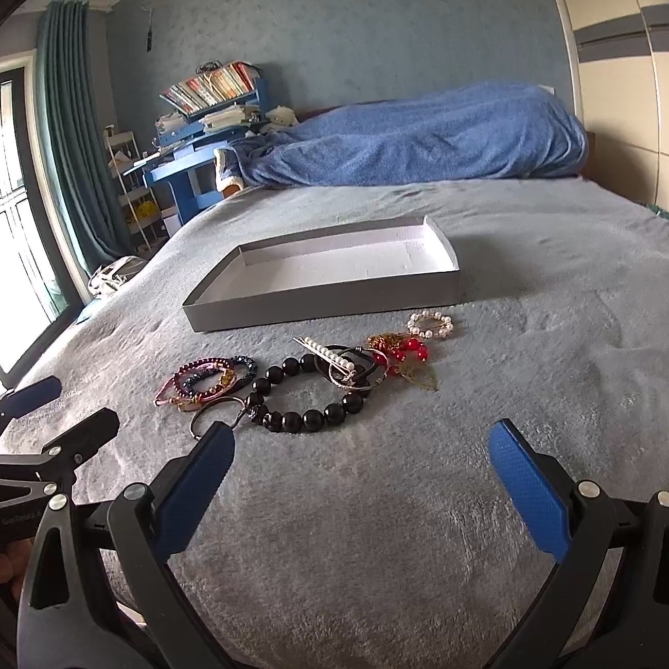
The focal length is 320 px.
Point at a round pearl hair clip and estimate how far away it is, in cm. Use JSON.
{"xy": [420, 317], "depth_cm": 28.0}
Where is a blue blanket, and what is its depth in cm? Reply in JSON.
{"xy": [483, 131], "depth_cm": 84.8}
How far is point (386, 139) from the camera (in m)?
0.942
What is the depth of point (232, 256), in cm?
43.5
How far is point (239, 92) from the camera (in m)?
1.295
